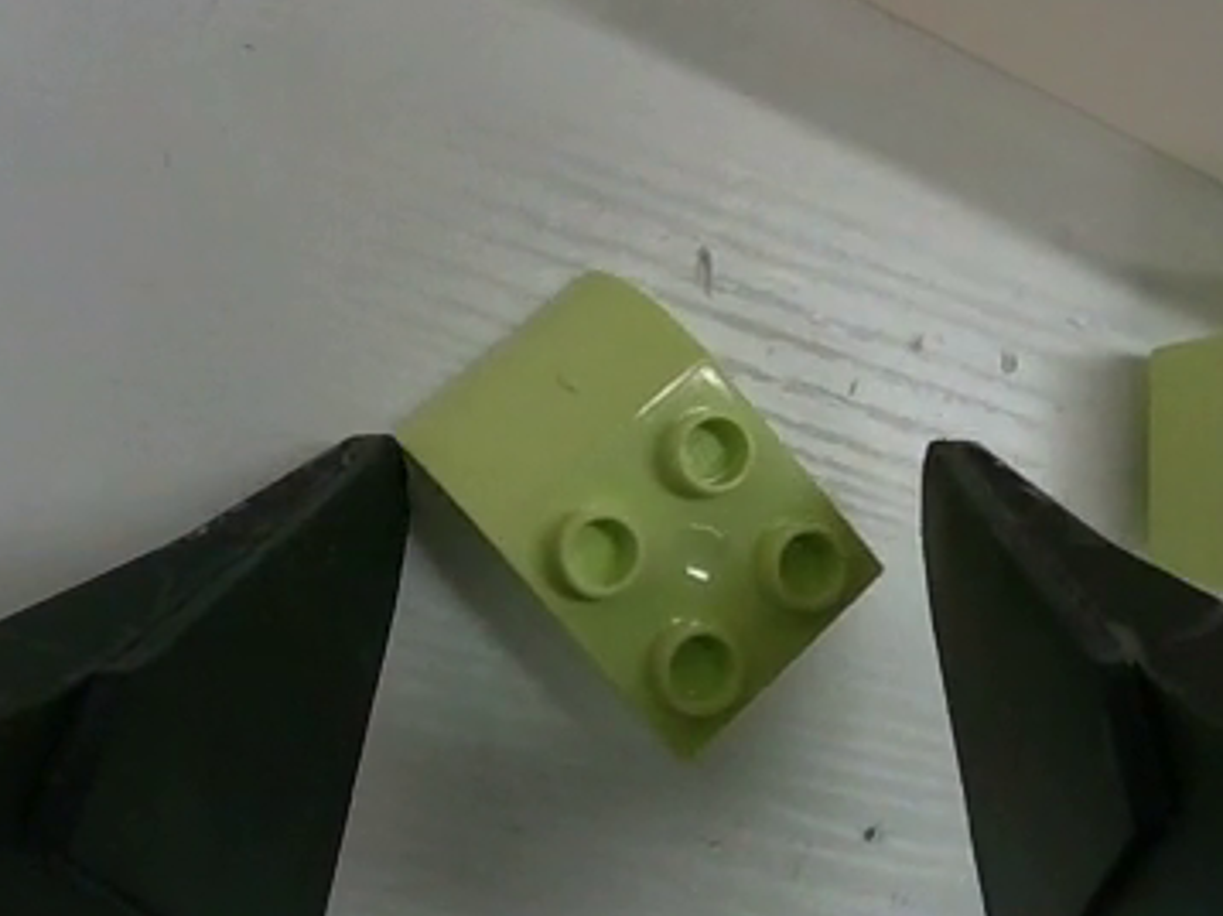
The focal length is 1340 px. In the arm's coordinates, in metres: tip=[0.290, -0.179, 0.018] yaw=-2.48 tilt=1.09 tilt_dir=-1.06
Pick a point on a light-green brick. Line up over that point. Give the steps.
Light-green brick: at (650, 548)
Going straight down, the gripper lands at: (679, 468)
Error right in the image ≈ -0.004 m
Error up in the image ≈ -0.008 m
Image right, in the arm's axes = (cos(yaw), sin(yaw)) = (cos(-2.48), sin(-2.48)) = (-0.789, -0.614)
Image up, in the arm's axes = (-sin(yaw), cos(yaw)) = (0.614, -0.789)
Move = error right × image right + error up × image up = -0.004 × (-0.789, -0.614) + (-0.008) × (0.614, -0.789) = (-0.002, 0.009) m
Target = tip + move = (0.290, -0.179) + (-0.002, 0.009) = (0.288, -0.170) m
Length of the move = √((-0.002)² + 0.009²) = 0.009 m
Lined up to begin with (within 0.02 m)? 0.009 < 0.02, so yes
